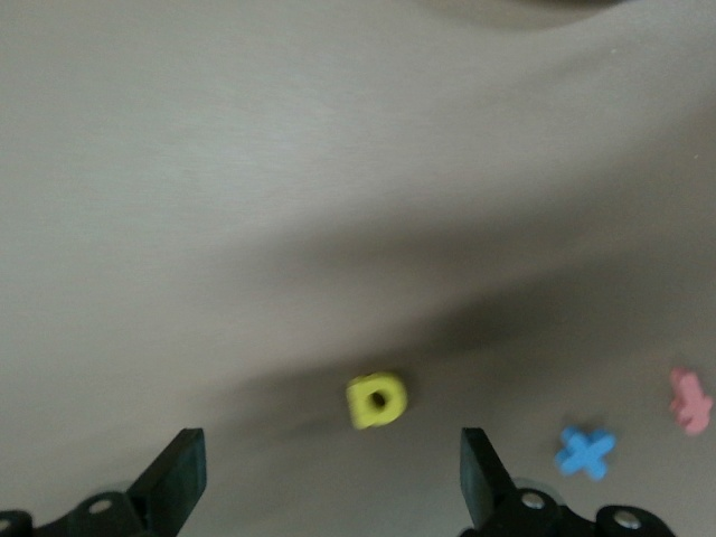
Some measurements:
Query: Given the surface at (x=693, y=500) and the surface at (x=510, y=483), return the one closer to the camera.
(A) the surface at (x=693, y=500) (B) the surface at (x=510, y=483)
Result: (B)
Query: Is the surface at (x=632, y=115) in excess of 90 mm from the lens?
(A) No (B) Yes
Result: (B)
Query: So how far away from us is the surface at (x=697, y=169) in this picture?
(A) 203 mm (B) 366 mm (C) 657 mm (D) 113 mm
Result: (A)
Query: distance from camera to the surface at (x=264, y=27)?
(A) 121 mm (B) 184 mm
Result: (B)
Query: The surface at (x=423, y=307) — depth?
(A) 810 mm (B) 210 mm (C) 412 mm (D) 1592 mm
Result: (B)
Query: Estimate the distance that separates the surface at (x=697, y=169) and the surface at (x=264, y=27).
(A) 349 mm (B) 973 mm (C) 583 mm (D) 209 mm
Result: (D)
